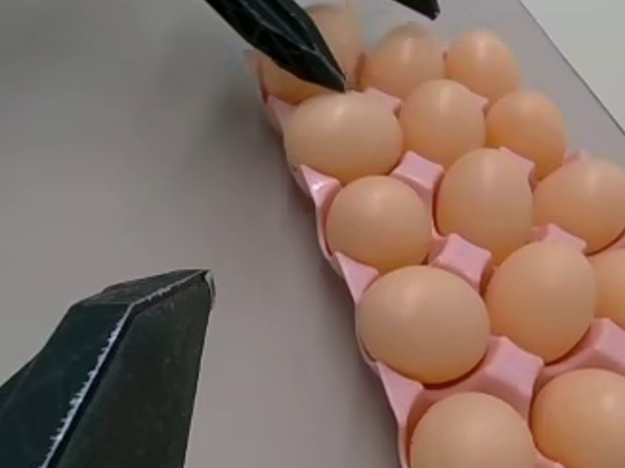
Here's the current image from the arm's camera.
I need the width of the pale orange egg @ 442,113. (in m) Leave out the unit.
Answer: 0.036
Need depth of the pale orange egg @ 442,113 from the camera. (in m) Leave out the unit.
Answer: 0.318
The egg carton @ 511,373 from the pale orange egg @ 442,113, distance in m? Leave out the unit.
Answer: 0.122
How far off is the egg carton from whoever took this picture in m? Leave out the unit.
Answer: 0.250
